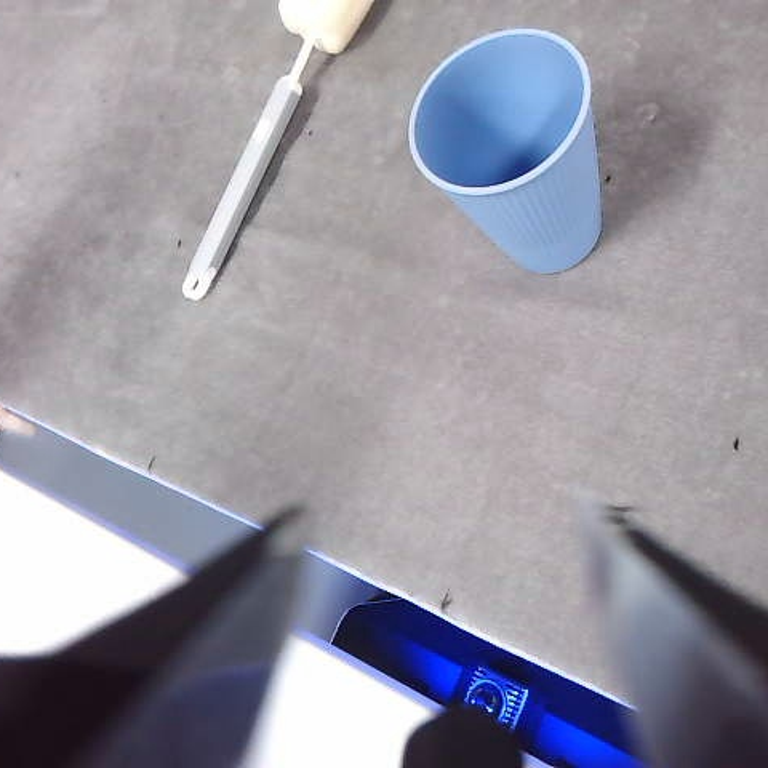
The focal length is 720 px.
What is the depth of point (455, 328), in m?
0.414
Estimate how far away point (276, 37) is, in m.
0.539
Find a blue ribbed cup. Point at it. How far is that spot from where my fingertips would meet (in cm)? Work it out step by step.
Where the fingertips would meet: pixel (450, 520), depth ≈ 13.4 cm
Blue ribbed cup: pixel (500, 119), depth ≈ 36.7 cm
Ahead = object depth − fingertip depth = 36.7 − 13.4 = 23.3 cm
Right of the fingertips ≈ 2.5 cm
Down from the fingertips ≈ -15.9 cm
Total distance = √(ahead² + right² + down²) = √(23.3² + 2.5² + (-15.9)²) = 28.3 cm
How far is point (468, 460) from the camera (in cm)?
38.8
